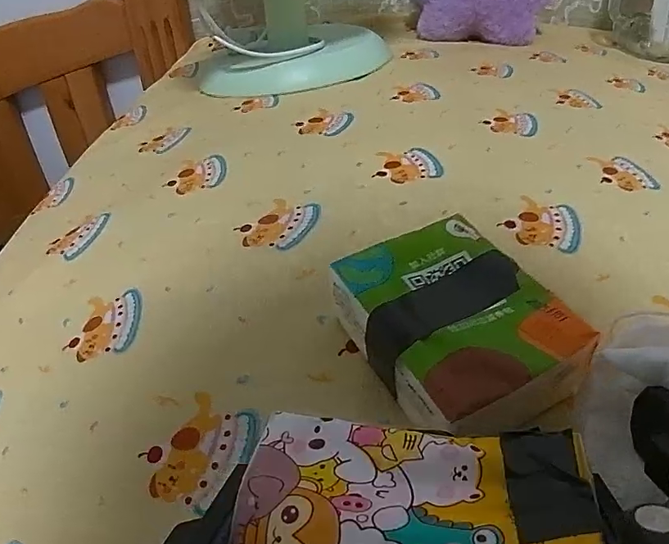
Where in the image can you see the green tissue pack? (467, 326)
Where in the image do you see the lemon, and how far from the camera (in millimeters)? I can't find the lemon in this picture.
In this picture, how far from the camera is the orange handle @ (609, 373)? This photo doesn't show any orange handle.
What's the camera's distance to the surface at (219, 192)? 261mm
